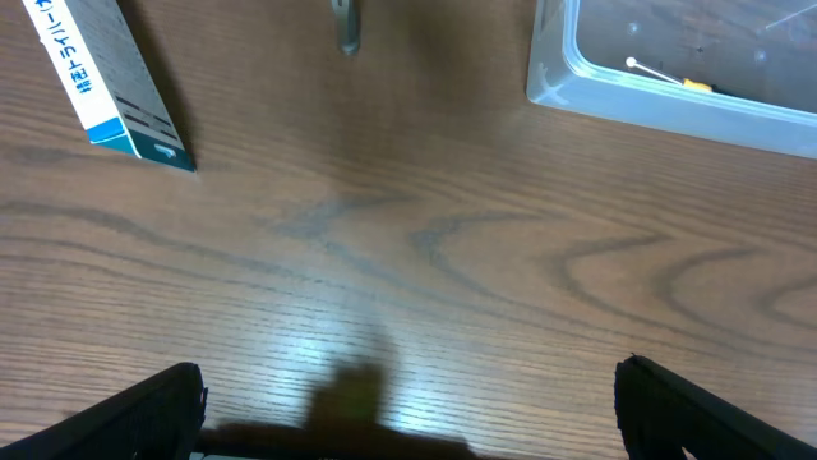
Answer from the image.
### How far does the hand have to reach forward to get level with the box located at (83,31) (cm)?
About 19.6 cm.

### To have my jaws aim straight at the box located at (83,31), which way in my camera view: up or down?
Up.

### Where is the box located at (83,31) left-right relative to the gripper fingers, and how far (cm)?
Left: 19.2 cm.

